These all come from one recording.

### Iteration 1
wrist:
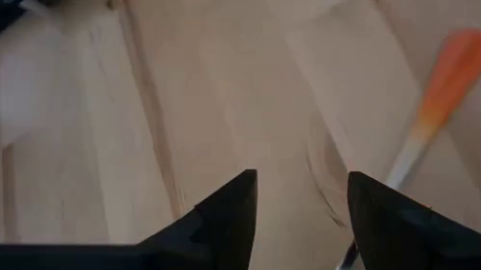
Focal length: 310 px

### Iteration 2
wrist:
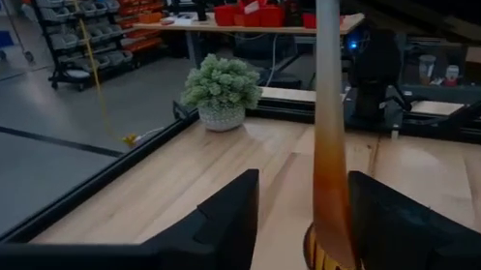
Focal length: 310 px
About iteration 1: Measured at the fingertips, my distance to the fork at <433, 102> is 2 inches.
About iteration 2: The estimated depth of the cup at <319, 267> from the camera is 9 inches.
